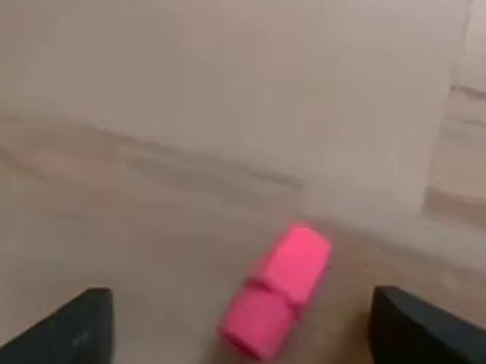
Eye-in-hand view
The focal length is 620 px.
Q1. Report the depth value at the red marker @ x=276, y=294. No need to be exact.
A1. Approx. 11 cm.

